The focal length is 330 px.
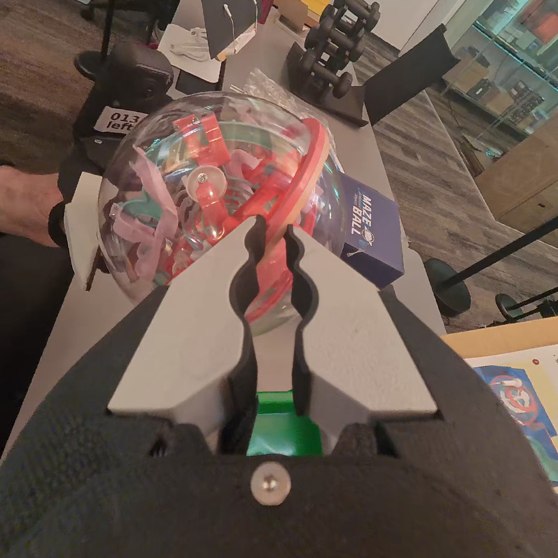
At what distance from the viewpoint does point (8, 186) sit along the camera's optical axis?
12.42 inches

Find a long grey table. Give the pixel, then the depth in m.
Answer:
[363, 155], 1.057 m

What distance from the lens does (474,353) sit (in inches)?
17.37

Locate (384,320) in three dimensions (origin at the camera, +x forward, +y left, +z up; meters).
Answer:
(0.085, -0.027, -0.010)

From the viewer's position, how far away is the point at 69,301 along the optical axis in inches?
17.01

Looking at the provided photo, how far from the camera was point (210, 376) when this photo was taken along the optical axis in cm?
7.1

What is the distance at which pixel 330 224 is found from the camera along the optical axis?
170 mm

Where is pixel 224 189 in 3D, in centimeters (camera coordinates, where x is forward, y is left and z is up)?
(15.0, 2.5, 4.3)

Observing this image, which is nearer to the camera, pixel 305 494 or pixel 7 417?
pixel 305 494

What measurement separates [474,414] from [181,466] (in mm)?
54

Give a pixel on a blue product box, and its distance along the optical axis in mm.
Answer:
(371,232), 541 mm

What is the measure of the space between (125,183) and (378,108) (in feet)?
4.545

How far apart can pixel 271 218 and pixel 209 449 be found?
9.4 cm

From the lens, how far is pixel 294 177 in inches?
5.48

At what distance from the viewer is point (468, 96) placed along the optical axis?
4507 mm

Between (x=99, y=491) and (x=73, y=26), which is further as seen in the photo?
(x=73, y=26)

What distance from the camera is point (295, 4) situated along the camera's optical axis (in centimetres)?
125.2

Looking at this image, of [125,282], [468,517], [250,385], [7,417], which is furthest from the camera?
[7,417]

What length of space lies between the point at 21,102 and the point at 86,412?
71.93 inches
